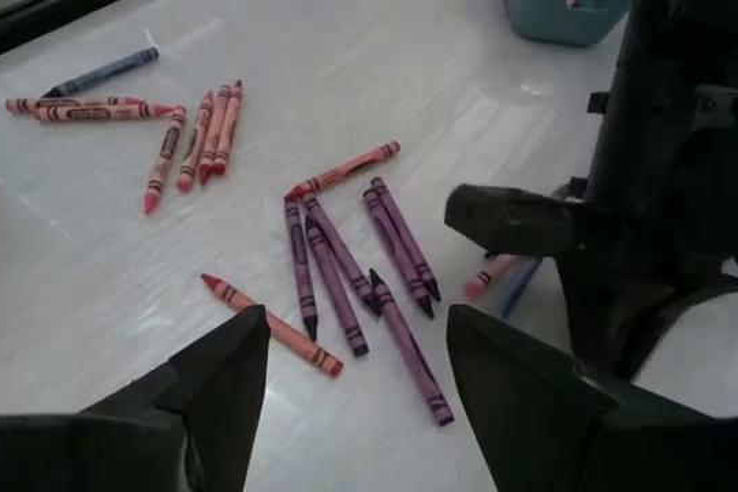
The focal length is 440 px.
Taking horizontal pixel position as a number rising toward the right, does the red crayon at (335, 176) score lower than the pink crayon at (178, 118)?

no

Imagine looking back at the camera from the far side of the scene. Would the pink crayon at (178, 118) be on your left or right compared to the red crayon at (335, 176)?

right

